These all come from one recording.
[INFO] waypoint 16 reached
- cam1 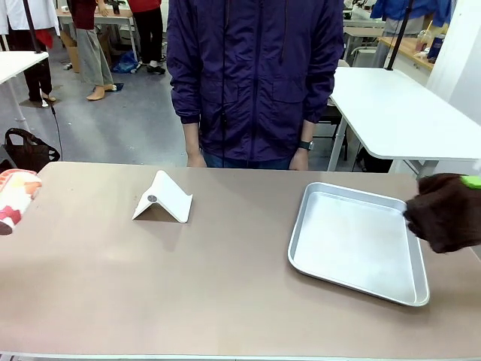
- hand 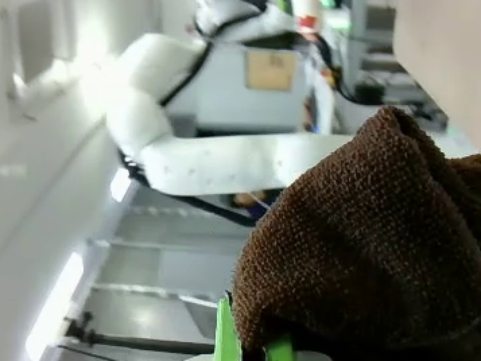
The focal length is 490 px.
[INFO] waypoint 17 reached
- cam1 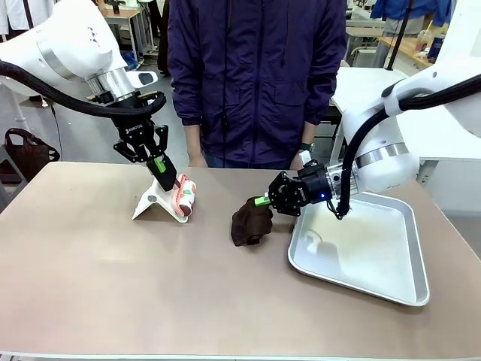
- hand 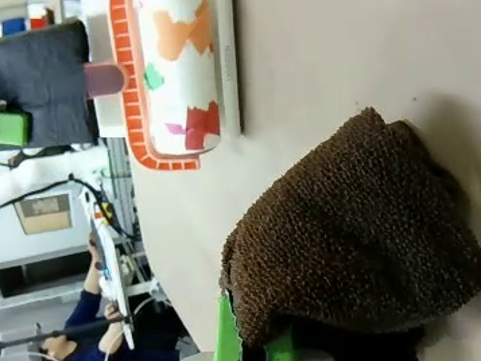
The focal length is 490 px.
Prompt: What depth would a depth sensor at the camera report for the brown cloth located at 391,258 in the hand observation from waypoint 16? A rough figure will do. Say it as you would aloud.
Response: twelve centimetres

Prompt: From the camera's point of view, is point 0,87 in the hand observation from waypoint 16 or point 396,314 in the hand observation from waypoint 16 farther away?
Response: point 0,87 in the hand observation from waypoint 16

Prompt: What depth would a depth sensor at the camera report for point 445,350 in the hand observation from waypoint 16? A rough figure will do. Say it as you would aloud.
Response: thirteen centimetres

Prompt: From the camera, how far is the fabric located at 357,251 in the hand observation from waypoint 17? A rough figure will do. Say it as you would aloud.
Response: thirteen centimetres

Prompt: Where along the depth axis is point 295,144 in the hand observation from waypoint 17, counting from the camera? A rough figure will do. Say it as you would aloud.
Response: twenty-eight centimetres

